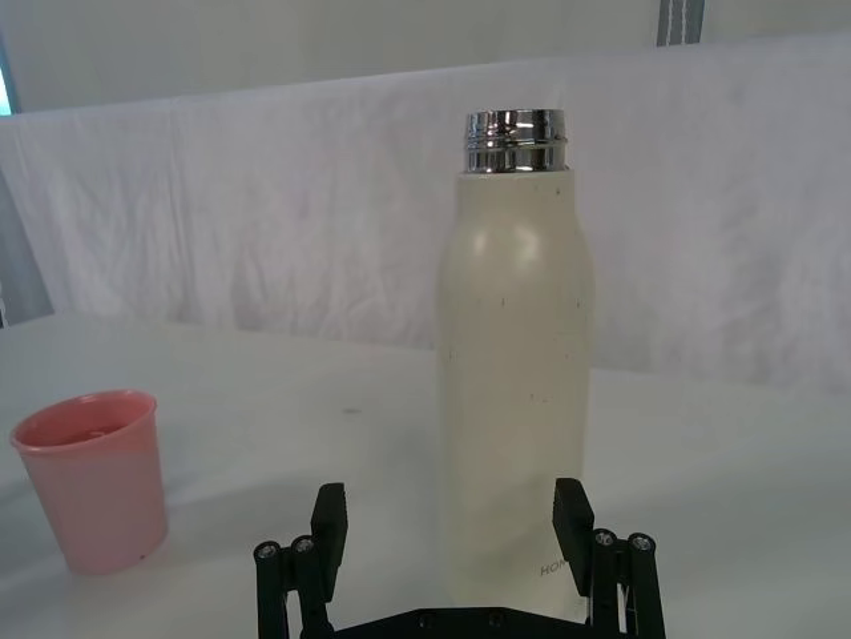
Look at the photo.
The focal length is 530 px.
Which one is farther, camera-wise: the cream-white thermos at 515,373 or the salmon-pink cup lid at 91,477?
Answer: The salmon-pink cup lid
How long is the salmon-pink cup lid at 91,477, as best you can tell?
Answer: ~0.100m
